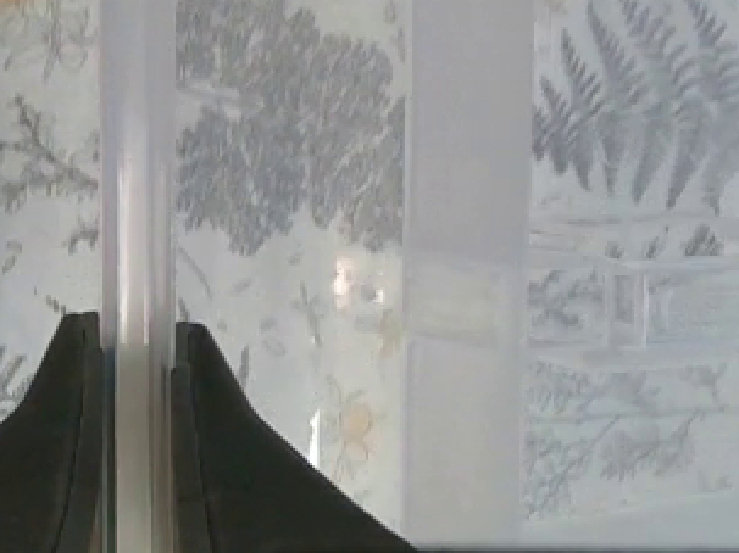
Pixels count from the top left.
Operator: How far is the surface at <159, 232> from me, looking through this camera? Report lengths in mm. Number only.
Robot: 121
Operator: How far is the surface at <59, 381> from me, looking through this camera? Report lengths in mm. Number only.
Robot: 113
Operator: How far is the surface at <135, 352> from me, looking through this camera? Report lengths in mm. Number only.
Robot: 119
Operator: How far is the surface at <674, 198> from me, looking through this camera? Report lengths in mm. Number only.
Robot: 227
